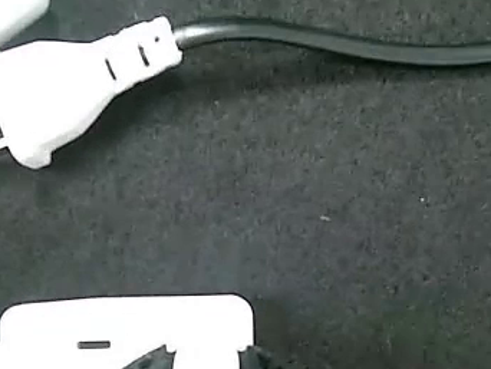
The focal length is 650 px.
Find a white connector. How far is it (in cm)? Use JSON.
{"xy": [48, 86], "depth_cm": 12.1}
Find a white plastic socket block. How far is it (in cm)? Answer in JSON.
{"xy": [56, 351], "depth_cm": 13.3}
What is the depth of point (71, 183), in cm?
13.6
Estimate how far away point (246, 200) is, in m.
0.139
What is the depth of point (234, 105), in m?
0.138
